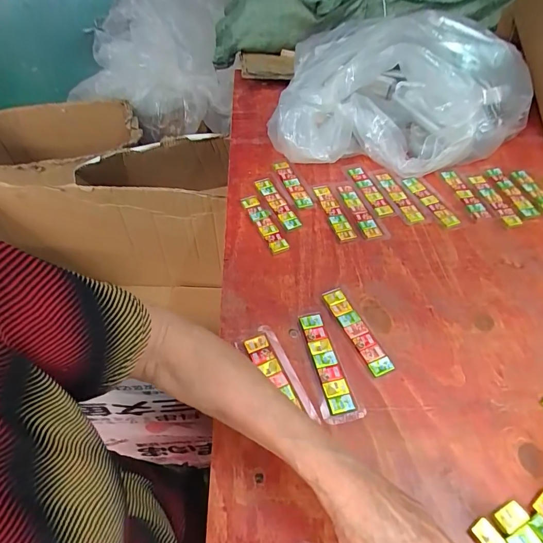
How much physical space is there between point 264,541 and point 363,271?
33.0cm

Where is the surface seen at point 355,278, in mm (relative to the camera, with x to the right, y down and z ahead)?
(114, 9, 511)

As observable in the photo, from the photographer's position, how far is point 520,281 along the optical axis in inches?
20.04

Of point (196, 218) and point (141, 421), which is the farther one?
point (196, 218)

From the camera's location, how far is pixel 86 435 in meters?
0.280

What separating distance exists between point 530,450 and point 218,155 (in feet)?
3.351

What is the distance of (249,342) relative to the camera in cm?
43.8

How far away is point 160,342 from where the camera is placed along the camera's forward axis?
0.324 metres

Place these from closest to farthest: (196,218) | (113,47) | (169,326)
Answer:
1. (169,326)
2. (196,218)
3. (113,47)

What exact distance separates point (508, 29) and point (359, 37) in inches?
18.54

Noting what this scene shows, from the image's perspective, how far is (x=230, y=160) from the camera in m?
0.700

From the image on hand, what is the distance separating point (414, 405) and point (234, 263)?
11.28 inches

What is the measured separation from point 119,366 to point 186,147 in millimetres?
944

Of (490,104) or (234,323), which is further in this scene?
(490,104)

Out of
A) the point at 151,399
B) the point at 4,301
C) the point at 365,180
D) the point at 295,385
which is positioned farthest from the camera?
the point at 365,180

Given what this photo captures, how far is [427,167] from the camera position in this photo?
642 millimetres

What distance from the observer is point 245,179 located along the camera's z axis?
2.165 feet

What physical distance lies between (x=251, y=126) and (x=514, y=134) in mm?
501

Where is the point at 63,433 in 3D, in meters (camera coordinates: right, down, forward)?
(-0.143, 0.111, 0.261)

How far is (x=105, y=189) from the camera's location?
2.420ft

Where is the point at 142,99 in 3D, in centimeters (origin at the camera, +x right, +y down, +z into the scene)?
(-51.0, -67.9, 149.5)

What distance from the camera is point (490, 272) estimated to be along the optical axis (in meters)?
0.515
